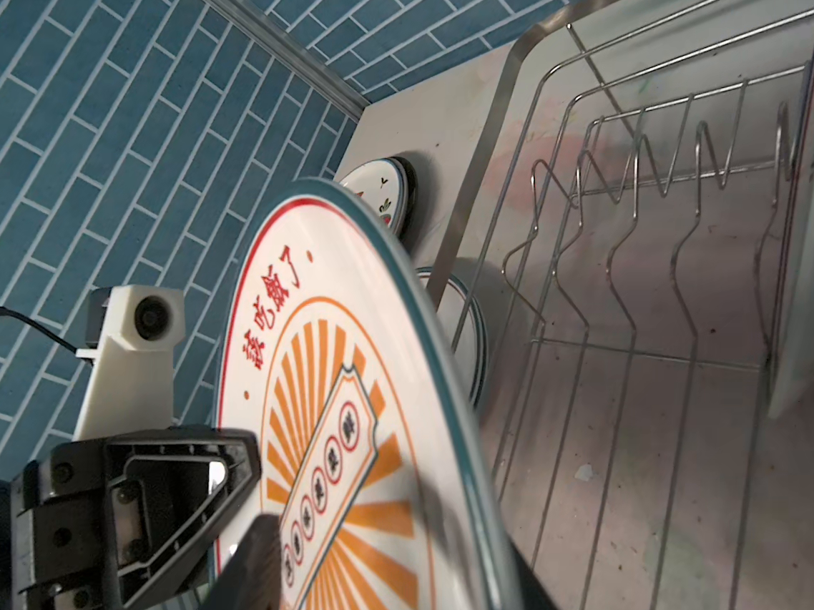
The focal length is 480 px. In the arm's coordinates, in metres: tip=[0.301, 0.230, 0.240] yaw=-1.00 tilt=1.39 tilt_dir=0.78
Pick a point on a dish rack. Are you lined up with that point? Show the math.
Dish rack: pixel (708, 529)
Going straight down, the gripper lands at: (377, 541)
Error right in the picture ≈ 0.000 m
Error up in the picture ≈ 0.055 m
Picture right, in the arm's axes = (cos(yaw), sin(yaw)) = (cos(-1.00), sin(-1.00)) = (0.540, -0.841)
Picture up, in the arm's axes = (-sin(yaw), cos(yaw)) = (0.841, 0.540)
Move = error right × picture right + error up × picture up = 0.000 × (0.540, -0.841) + 0.055 × (0.841, 0.540) = (0.046, 0.030) m
Target = tip + move = (0.301, 0.230) + (0.046, 0.030) = (0.347, 0.260) m
Length of the move = √(0.046² + 0.030²) = 0.055 m
Lined up (within 0.02 m)? 0.055 ≥ 0.02, so no
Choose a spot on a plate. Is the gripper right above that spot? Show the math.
Plate: pixel (341, 383)
Going straight down, the gripper lands at: (377, 541)
Error right in the picture ≈ -0.003 m
Error up in the picture ≈ 0.033 m
Picture right, in the arm's axes = (cos(yaw), sin(yaw)) = (cos(-1.00), sin(-1.00)) = (0.540, -0.841)
Picture up, in the arm's axes = (-sin(yaw), cos(yaw)) = (0.841, 0.540)
Move = error right × picture right + error up × picture up = -0.003 × (0.540, -0.841) + 0.033 × (0.841, 0.540) = (0.026, 0.020) m
Target = tip + move = (0.301, 0.230) + (0.026, 0.020) = (0.327, 0.250) m
Length of the move = √(0.026² + 0.020²) = 0.033 m
Lined up (within 0.02 m)? 0.033 ≥ 0.02, so no
